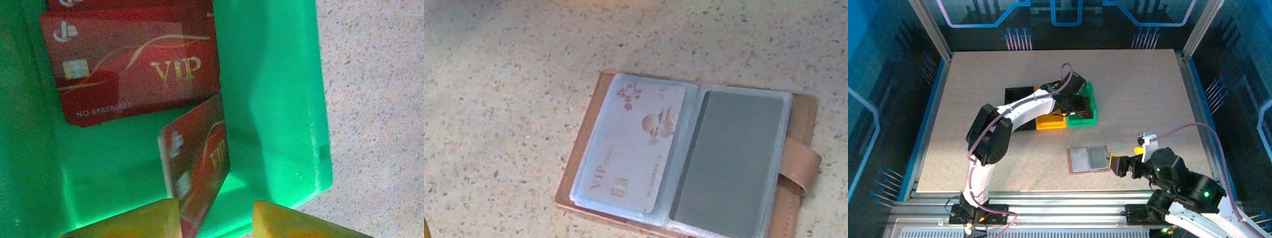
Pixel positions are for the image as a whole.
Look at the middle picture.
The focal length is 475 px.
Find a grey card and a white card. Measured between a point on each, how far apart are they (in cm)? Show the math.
Grey card: pixel (736, 161), depth ≈ 28.0 cm
White card: pixel (633, 143), depth ≈ 31.5 cm
Difference across the image ≈ 6.3 cm
Depth difference = 31.5 − 28.0 = 3.5 cm
Straight-line distance = √(difference across the image² + depth difference²) = √(6.3² + 3.5²) = 7.2 cm
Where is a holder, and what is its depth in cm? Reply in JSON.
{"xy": [802, 162], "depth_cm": 26.7}
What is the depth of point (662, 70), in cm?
34.8
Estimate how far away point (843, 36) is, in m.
0.308
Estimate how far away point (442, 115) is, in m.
0.412
